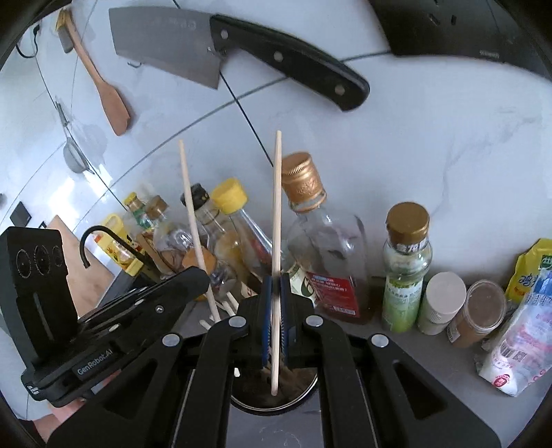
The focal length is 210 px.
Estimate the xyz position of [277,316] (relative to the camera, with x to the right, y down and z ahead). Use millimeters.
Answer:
(2, 57, 130)

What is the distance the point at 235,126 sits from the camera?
18.8cm

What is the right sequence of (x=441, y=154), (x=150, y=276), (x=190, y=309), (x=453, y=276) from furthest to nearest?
1. (x=150, y=276)
2. (x=190, y=309)
3. (x=453, y=276)
4. (x=441, y=154)

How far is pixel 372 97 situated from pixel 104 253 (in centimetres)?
90.2

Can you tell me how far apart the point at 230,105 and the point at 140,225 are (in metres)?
0.38

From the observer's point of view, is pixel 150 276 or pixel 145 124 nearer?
pixel 145 124

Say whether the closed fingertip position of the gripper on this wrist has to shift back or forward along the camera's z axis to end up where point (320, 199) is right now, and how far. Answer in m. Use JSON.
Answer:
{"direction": "forward", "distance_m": 0.025}

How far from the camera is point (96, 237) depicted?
0.58 m

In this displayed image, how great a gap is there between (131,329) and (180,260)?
24.7 centimetres

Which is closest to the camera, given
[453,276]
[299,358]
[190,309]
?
[299,358]

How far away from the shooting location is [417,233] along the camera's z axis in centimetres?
11.7

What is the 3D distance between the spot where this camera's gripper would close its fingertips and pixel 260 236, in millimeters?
93

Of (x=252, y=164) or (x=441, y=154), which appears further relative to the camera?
(x=252, y=164)

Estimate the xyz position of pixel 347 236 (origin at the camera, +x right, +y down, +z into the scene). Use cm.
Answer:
(6.1, 0.6, 16.6)

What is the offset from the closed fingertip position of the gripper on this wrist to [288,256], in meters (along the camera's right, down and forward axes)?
(0.015, -0.007, 0.099)

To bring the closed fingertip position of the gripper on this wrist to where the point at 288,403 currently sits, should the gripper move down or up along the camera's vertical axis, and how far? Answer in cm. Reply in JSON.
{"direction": "down", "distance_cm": 8.8}

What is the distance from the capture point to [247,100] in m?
0.16

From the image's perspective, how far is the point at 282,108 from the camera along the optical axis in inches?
6.02

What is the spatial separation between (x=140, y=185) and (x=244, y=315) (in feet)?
1.57

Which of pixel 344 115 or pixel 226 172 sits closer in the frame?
pixel 344 115

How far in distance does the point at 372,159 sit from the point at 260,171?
118 millimetres

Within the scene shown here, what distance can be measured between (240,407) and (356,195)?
0.21 meters

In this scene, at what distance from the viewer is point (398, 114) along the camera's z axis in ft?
0.37

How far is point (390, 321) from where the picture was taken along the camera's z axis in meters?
0.21

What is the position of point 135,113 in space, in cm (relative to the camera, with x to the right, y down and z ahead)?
(-20.7, -17.1, 23.2)

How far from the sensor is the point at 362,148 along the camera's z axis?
0.486ft

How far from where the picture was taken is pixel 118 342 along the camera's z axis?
7.3 cm
